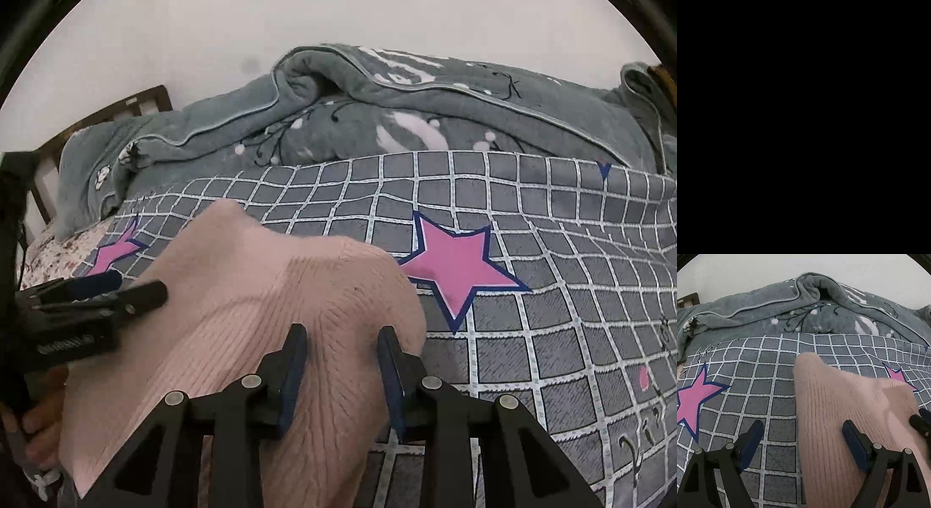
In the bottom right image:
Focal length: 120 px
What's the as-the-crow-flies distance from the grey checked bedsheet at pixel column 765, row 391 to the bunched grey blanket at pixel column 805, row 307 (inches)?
Somewhere around 10.2 inches.

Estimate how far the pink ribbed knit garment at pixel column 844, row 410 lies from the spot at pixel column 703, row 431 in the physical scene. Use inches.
About 7.9 inches apart.

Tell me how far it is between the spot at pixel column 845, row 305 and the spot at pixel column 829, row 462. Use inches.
approx 14.9 inches

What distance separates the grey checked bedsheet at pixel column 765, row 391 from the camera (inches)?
Roughly 7.6 inches.

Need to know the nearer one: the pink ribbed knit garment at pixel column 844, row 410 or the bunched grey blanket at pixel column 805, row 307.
That would be the pink ribbed knit garment.

